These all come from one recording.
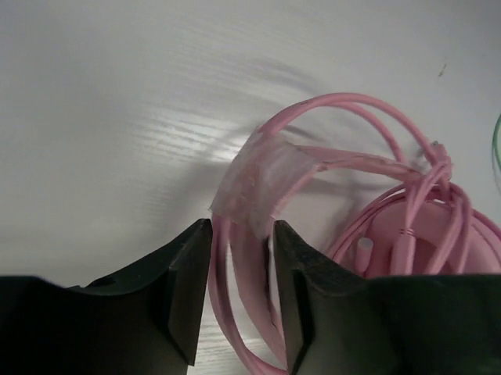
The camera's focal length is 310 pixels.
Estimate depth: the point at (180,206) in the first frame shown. Roughly 19.3 cm.
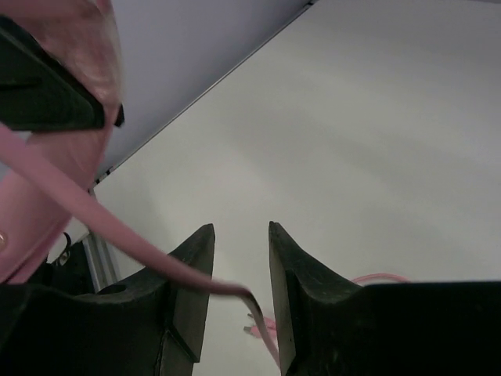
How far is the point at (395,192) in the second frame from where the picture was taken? Roughly 35.5 cm.
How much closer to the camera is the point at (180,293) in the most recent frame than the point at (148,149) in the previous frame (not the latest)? 10.5 cm.
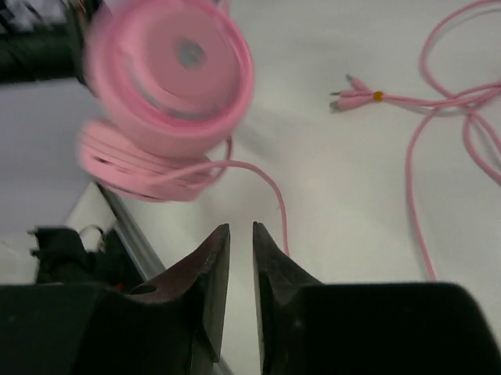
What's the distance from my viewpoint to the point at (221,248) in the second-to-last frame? Roughly 41.8 cm.
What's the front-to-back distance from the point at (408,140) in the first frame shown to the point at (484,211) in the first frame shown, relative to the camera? Roughly 5.1 cm.
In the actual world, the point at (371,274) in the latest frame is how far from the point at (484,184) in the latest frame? Roughly 12.7 cm.
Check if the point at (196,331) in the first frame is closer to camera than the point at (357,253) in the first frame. Yes.
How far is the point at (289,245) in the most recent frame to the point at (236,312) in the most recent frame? Roughly 11.0 cm.
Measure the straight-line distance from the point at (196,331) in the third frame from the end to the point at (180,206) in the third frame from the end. Roughly 9.6 cm.
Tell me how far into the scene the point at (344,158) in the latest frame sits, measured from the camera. Roughly 35.9 cm.
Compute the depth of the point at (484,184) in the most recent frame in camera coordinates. Roughly 26.6 cm.
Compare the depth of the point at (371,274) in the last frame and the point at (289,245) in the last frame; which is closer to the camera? The point at (371,274) in the last frame.
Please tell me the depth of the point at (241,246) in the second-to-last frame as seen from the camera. Roughly 40.6 cm.
